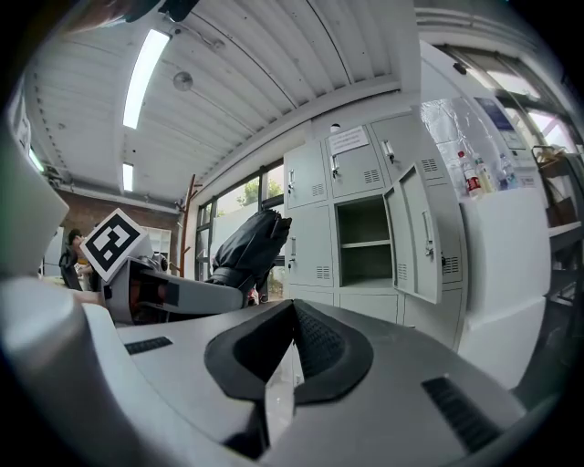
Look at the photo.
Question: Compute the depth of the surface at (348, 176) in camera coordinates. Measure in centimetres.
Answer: Around 66.1 cm.

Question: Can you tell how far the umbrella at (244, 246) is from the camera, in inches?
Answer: It's about 6.8 in away.

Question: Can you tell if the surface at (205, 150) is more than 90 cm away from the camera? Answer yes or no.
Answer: yes

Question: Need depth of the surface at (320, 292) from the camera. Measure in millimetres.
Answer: It's 658 mm away.

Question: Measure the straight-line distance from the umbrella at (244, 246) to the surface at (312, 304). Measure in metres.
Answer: Best guess: 0.115 m.

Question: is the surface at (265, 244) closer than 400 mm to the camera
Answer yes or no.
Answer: yes

